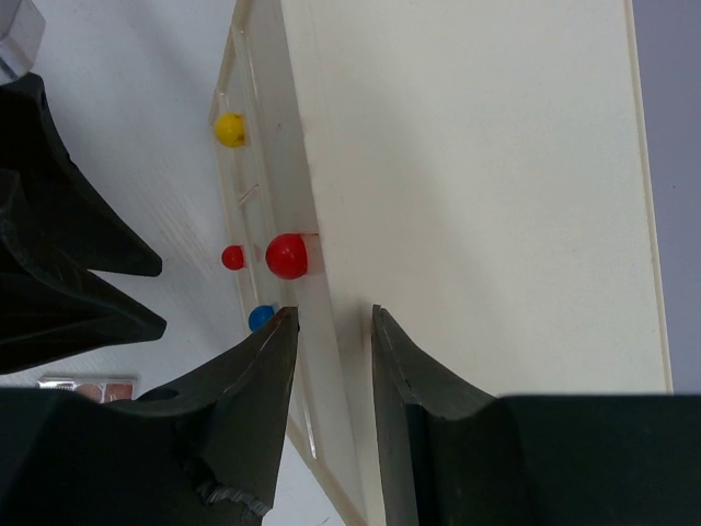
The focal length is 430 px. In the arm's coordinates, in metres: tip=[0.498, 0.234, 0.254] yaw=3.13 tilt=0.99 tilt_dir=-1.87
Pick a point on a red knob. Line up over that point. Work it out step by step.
Red knob: at (286, 254)
Spot straight below the gripper: (332, 317)
Gap right in the picture ≈ -0.012 m
Gap up in the picture ≈ 0.022 m
Picture right, in the arm's axes = (cos(yaw), sin(yaw)) = (cos(3.13), sin(3.13)) = (-1.000, 0.012)
Picture up, in the arm's axes = (-sin(yaw), cos(yaw)) = (-0.012, -1.000)
Move = gap right × picture right + gap up × picture up = -0.012 × (-1.000, 0.012) + 0.022 × (-0.012, -1.000) = (0.012, -0.022) m
Goal = tip + move = (0.498, 0.234) + (0.012, -0.022) = (0.510, 0.212) m
Length of the move = √(0.012² + (-0.022)²) = 0.025 m
Lined up before moving (within 0.02 m)? 0.025 ≥ 0.02, so no
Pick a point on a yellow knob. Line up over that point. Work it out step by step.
Yellow knob: at (230, 130)
Spot straight below the gripper: (332, 317)
Gap right in the picture ≈ -0.023 m
Gap up in the picture ≈ 0.094 m
Picture right, in the arm's axes = (cos(yaw), sin(yaw)) = (cos(3.13), sin(3.13)) = (-1.000, 0.012)
Picture up, in the arm's axes = (-sin(yaw), cos(yaw)) = (-0.012, -1.000)
Move = gap right × picture right + gap up × picture up = -0.023 × (-1.000, 0.012) + 0.094 × (-0.012, -1.000) = (0.022, -0.094) m
Goal = tip + move = (0.498, 0.234) + (0.022, -0.094) = (0.520, 0.140) m
Length of the move = √(0.022² + (-0.094)²) = 0.097 m
Lined up before moving (within 0.02 m)? 0.097 ≥ 0.02, so no
